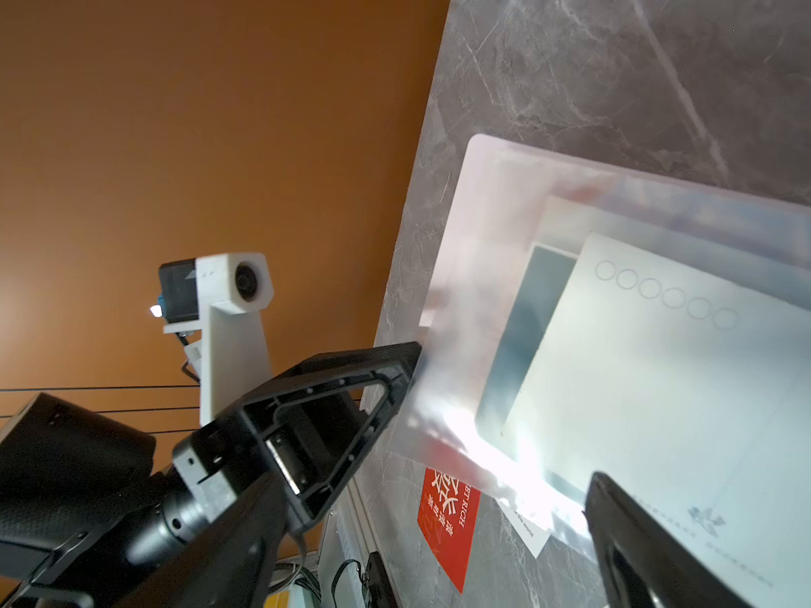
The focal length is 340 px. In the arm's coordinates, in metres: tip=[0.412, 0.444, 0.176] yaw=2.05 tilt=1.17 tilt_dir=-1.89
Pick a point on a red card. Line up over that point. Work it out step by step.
Red card: pixel (448, 501)
Where the gripper would land: (612, 463)
Error right in the image ~ -0.232 m
Error up in the image ~ -0.074 m
Image right, in the arm's axes = (cos(yaw), sin(yaw)) = (cos(2.05), sin(2.05)) = (-0.461, 0.887)
Image up, in the arm's axes = (-sin(yaw), cos(yaw)) = (-0.887, -0.461)
Move = error right * image right + error up * image up = -0.232 * (-0.461, 0.887) + (-0.074) * (-0.887, -0.461) = (0.173, -0.172) m
New position = tip + move = (0.412, 0.444) + (0.173, -0.172) = (0.585, 0.272) m
Length of the move = sqrt(0.173**2 + (-0.172)**2) = 0.244 m
Lined up before moving (within 0.02 m)? 0.244 >= 0.02, so no
